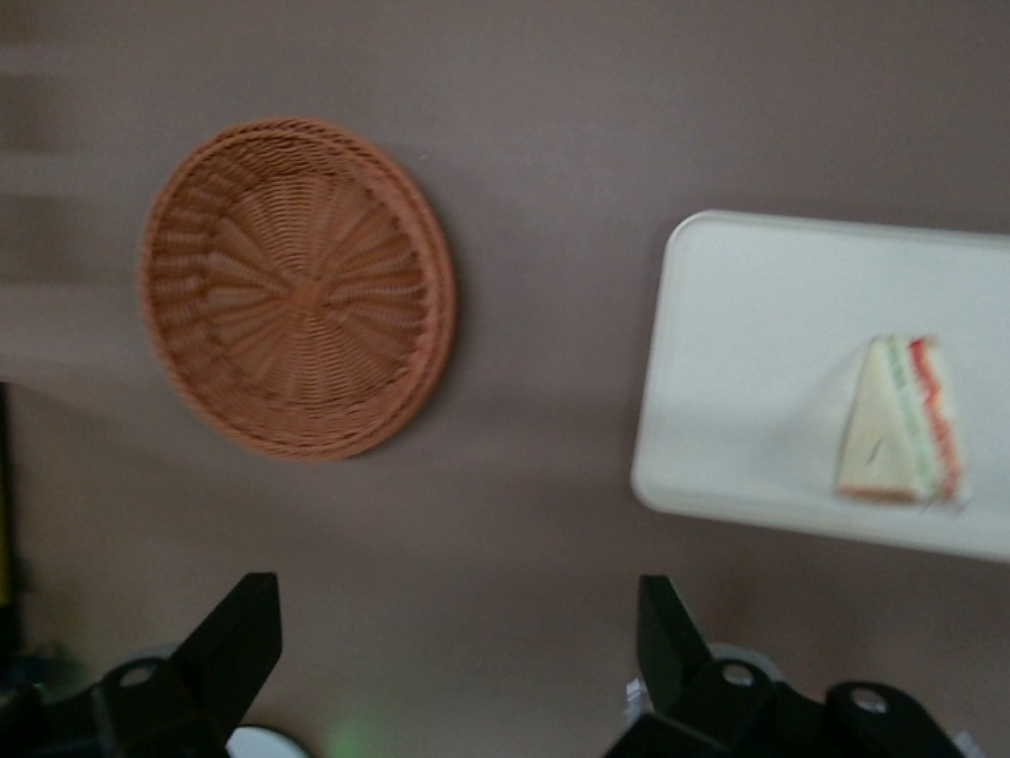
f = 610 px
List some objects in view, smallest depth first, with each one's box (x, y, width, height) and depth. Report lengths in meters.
white tray: [631, 212, 379, 347], 0.524 m
brown wicker basket: [140, 120, 316, 340], 0.568 m

